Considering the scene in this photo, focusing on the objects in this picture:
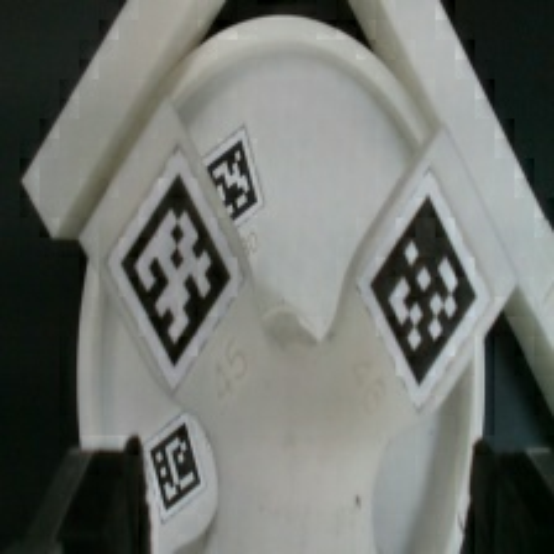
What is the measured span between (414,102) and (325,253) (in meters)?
0.06

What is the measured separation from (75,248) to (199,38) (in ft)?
0.29

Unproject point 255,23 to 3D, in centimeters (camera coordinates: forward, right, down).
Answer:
(18.9, -1.2, -6.8)

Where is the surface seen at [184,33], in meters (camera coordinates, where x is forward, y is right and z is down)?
(0.187, -0.046, -0.064)

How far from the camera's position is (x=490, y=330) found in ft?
0.69

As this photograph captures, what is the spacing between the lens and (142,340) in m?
0.10

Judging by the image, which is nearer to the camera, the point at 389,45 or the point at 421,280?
the point at 421,280

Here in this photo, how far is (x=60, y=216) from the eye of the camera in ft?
0.58

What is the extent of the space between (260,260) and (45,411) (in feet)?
0.40

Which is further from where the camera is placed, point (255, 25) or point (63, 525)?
point (255, 25)

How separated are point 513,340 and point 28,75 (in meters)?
0.27

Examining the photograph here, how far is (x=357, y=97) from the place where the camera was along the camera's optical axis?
8.00 inches

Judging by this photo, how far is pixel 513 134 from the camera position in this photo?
0.683ft

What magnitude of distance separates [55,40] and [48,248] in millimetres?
61

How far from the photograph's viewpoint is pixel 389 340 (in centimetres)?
10.0

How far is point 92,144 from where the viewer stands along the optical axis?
178 mm

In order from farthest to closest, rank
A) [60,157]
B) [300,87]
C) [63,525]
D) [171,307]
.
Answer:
[300,87] → [60,157] → [171,307] → [63,525]

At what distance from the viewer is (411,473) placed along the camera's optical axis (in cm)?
21.0

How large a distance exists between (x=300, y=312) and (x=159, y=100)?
93mm

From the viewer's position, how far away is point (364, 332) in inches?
3.94

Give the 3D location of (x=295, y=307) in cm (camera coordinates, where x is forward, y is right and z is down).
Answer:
(20.7, 0.8, 1.1)

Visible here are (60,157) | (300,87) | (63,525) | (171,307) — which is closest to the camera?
(63,525)

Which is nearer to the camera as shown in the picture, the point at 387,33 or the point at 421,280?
the point at 421,280
